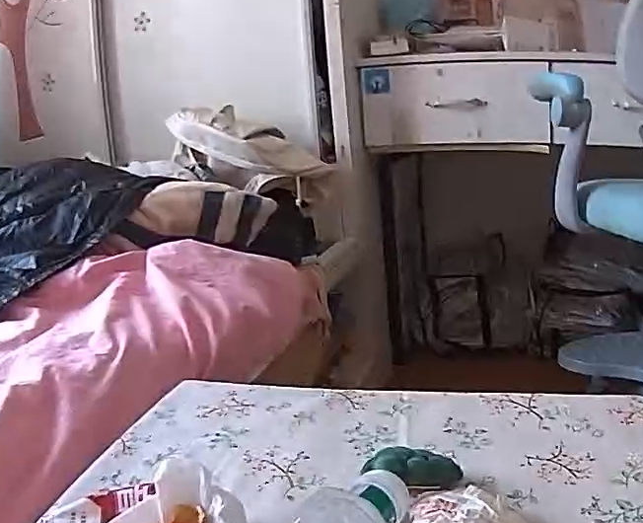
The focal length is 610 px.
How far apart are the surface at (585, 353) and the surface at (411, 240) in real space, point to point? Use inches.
~26.9 in

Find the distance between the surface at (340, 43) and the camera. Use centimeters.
~122.6 cm

